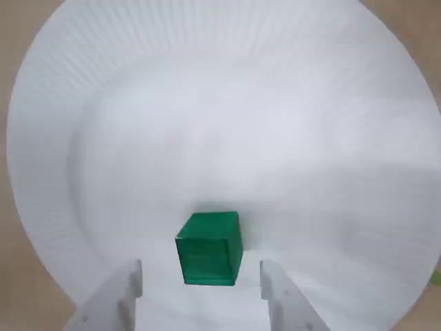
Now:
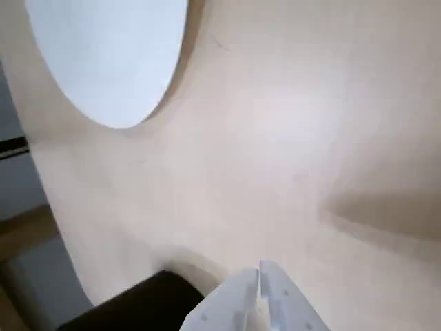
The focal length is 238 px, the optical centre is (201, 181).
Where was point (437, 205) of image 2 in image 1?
out of view
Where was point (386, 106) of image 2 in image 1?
out of view
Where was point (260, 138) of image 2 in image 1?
out of view
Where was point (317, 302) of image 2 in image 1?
out of view
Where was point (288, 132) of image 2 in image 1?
out of view
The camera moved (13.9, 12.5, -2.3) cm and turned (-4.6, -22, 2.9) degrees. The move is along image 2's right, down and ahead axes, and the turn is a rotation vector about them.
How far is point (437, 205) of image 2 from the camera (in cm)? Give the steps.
Match in image 1: out of view, so can't triangulate
Depth ≈ 9.0 cm
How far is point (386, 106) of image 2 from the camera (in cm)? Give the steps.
Match in image 1: out of view, so can't triangulate
Depth ≈ 8.9 cm
